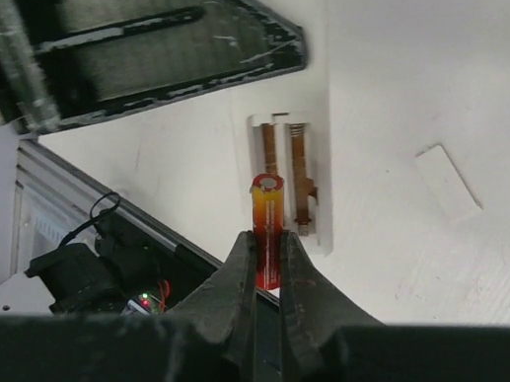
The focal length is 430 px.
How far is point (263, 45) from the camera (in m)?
0.14
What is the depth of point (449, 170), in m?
0.34
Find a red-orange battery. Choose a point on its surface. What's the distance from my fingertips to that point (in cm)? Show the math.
Where the fingertips would meet: pixel (272, 239), depth ≈ 14.9 cm
Red-orange battery: pixel (267, 206), depth ≈ 13.2 cm
Ahead = object depth - fingertip depth = 13.2 - 14.9 = -1.7 cm
Right of the fingertips ≈ -0.1 cm
Down from the fingertips ≈ -1.2 cm
Straight-line distance = sqrt(ahead^2 + right^2 + down^2) = sqrt((-1.7)^2 + (-0.1)^2 + (-1.2)^2) = 2.1 cm
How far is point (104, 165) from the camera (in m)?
0.57
